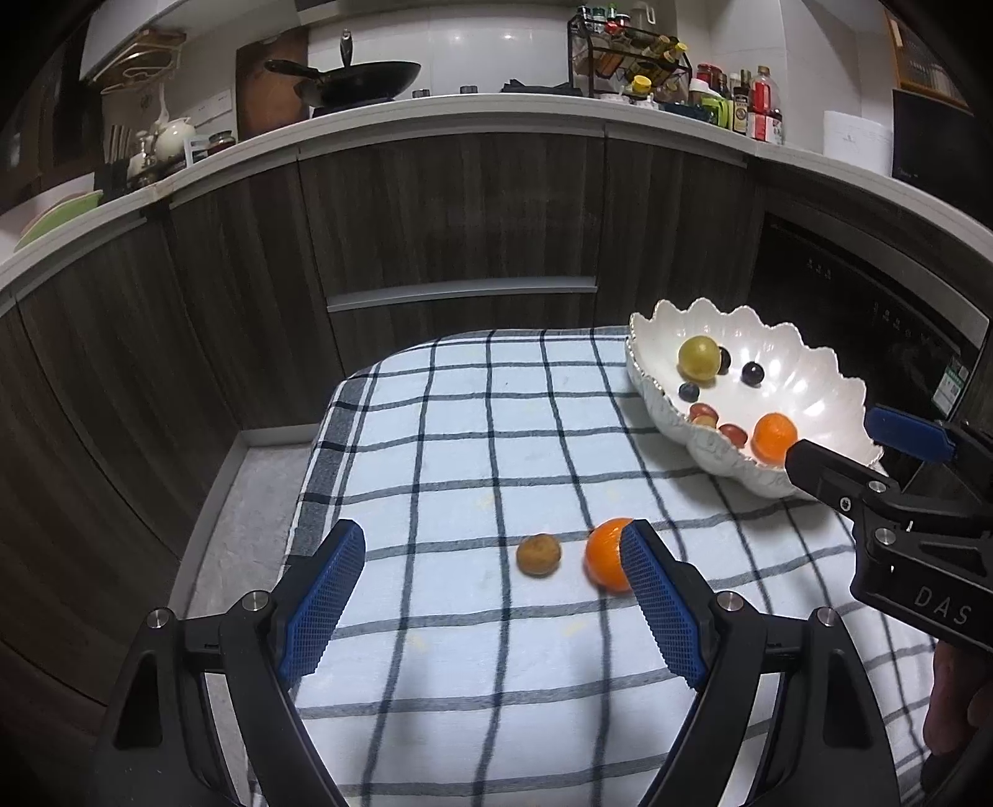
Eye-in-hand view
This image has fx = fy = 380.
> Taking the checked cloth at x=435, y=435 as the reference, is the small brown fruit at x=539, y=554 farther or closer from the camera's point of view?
Closer.
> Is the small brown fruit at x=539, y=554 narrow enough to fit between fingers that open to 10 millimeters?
No.
